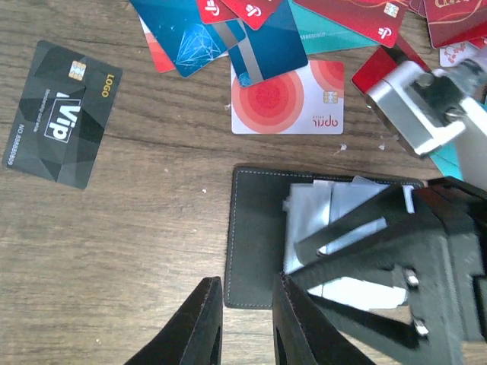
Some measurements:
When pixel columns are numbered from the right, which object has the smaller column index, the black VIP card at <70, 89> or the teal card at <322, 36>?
the teal card
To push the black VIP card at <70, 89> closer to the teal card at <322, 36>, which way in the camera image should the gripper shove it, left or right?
right
